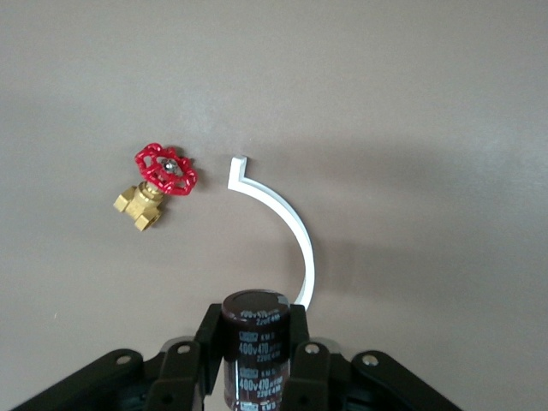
1. For the red handwheel at (166, 170), is its width over 90 mm?
no
